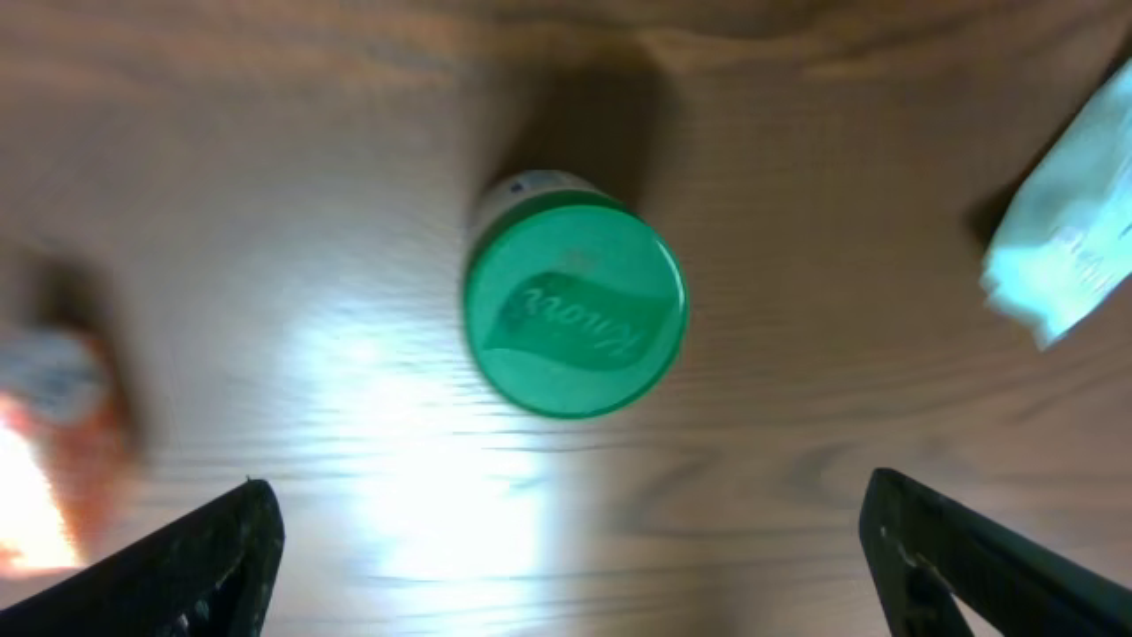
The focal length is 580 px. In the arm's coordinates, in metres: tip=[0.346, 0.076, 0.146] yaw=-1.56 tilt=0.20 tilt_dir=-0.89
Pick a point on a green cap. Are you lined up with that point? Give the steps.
Green cap: pixel (575, 292)
Spot straight below the gripper: (521, 364)
Offset right in the picture ~ 0.015 m
Offset up in the picture ~ 0.021 m
Picture right, in the arm's axes = (cos(yaw), sin(yaw)) = (cos(-1.56), sin(-1.56)) = (0.011, -1.000)
Picture up, in the arm's axes = (-sin(yaw), cos(yaw)) = (1.000, 0.011)
Move = offset right * picture right + offset up * picture up = 0.015 * (0.011, -1.000) + 0.021 * (1.000, 0.011) = (0.021, -0.015) m
New position = tip + move = (0.346, 0.076) + (0.021, -0.015) = (0.367, 0.061) m
Length of the move = sqrt(0.021**2 + (-0.015)**2) = 0.026 m
Lined up (within 0.02 m)? 0.026 >= 0.02, so no
